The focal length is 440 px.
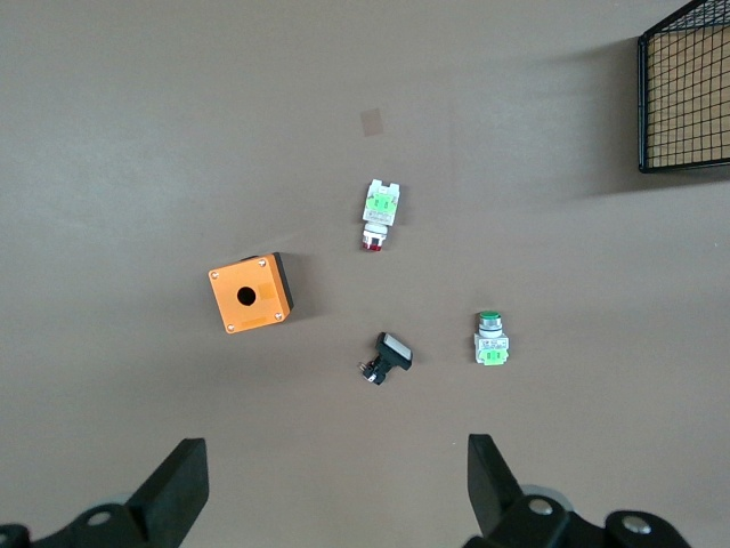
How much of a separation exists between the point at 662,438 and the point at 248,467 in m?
0.569

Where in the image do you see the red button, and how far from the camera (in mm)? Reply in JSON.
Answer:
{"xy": [379, 214], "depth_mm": 523}

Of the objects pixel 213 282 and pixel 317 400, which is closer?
pixel 213 282

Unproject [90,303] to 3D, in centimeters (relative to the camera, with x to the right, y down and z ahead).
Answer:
(-36.5, 3.2, 57.6)

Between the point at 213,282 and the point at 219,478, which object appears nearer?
the point at 213,282

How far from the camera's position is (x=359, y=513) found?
0.624m

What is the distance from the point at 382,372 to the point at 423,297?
111 mm

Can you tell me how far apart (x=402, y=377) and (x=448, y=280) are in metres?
0.143

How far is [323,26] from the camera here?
1.685 ft

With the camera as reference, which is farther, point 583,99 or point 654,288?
point 654,288

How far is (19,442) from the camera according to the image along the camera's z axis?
612 millimetres

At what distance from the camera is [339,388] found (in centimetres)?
59.1

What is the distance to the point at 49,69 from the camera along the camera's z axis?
1.728 ft

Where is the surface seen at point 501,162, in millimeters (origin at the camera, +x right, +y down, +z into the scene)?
(161, -141, 537)

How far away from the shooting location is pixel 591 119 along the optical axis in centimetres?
52.6

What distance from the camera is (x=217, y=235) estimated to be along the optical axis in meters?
0.558

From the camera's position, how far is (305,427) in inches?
23.70

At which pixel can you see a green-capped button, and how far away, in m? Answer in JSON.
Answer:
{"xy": [492, 339], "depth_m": 0.550}

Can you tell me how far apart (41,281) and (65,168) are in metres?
0.151
